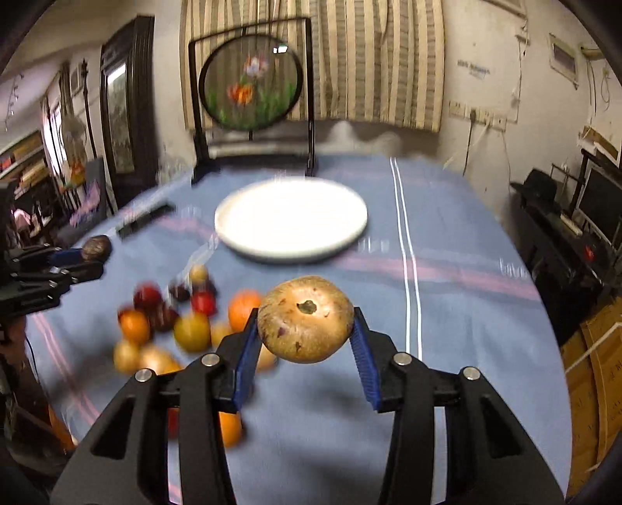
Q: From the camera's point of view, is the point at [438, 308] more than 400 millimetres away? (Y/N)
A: N.
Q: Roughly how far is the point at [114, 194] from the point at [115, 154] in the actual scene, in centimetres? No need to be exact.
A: 39 centimetres.
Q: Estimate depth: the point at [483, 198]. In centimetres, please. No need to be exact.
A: 104 centimetres.
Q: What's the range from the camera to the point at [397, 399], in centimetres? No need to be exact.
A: 6 centimetres.
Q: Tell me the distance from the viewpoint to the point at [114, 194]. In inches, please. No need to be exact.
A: 61 inches.
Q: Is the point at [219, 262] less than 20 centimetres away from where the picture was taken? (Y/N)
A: N.
